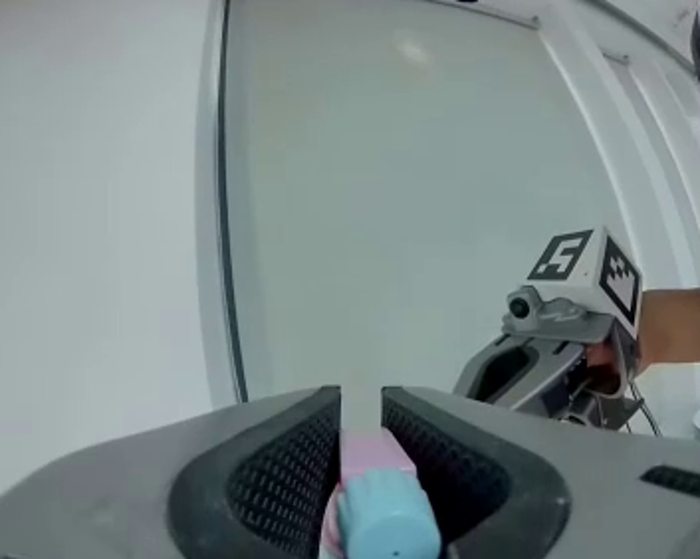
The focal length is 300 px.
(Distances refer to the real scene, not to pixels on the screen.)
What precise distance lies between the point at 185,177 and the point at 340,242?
37.5cm

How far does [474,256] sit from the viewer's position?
2.598 feet

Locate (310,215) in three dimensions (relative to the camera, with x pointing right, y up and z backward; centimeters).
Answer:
(-9.8, 15.8, -71.8)

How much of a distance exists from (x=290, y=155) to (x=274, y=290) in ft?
1.155

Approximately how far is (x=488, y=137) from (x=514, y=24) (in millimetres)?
862

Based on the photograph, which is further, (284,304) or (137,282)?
(284,304)

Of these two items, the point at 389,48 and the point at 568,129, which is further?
the point at 568,129

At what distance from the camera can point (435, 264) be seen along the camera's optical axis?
764mm

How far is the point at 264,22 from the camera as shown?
777 mm

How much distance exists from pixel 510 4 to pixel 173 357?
189.1 centimetres

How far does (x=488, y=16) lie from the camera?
3.323ft

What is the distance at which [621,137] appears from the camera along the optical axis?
0.919 m

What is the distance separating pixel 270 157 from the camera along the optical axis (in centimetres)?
71.9

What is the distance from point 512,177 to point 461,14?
32.79 inches

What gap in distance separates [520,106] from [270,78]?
918 mm

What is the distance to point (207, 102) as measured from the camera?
1.994 ft

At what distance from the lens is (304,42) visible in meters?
0.793

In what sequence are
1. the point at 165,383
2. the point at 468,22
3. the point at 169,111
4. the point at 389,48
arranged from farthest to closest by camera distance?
the point at 468,22
the point at 389,48
the point at 169,111
the point at 165,383

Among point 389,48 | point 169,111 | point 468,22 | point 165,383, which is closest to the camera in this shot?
point 165,383

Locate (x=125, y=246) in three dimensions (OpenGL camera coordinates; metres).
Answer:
(-0.411, 0.051, -0.474)

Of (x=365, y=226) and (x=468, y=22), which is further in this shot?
(x=468, y=22)

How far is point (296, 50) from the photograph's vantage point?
0.782 m

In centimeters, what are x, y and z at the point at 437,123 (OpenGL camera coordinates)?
(27.5, 48.4, -83.7)
